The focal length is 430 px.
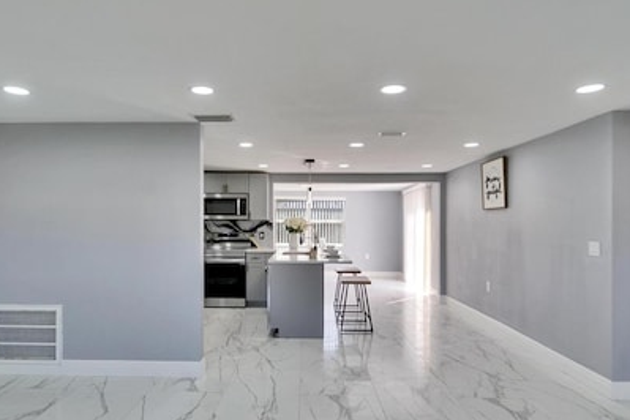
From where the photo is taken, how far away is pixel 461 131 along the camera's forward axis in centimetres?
414

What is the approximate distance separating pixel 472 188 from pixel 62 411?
5.53 metres

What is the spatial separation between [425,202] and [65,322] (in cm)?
667

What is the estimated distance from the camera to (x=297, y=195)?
35.1ft

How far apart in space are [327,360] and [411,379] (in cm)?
87

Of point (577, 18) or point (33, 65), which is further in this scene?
point (33, 65)

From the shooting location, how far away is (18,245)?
145 inches

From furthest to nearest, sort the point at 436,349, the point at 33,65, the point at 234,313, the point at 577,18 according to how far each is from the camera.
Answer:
the point at 234,313 > the point at 436,349 > the point at 33,65 > the point at 577,18

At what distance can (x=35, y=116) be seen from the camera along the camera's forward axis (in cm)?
345

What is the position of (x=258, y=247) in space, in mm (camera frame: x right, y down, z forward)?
(-973, 639, 7174)

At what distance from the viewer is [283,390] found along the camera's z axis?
11.1 feet

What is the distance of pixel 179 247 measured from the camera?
3.69 metres

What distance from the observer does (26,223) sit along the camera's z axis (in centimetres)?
368

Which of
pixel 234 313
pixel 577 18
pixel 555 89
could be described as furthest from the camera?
pixel 234 313

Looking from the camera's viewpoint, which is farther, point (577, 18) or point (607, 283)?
point (607, 283)

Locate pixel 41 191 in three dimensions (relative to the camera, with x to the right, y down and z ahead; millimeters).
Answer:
(-2426, -155, 3699)

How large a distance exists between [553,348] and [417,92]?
2905mm

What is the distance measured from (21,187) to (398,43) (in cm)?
345

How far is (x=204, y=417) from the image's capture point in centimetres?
288

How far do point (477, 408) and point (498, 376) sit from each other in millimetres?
795

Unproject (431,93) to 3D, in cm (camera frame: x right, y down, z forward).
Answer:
(76, -76, 290)

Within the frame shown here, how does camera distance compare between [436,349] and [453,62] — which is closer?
[453,62]

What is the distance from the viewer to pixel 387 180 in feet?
24.7
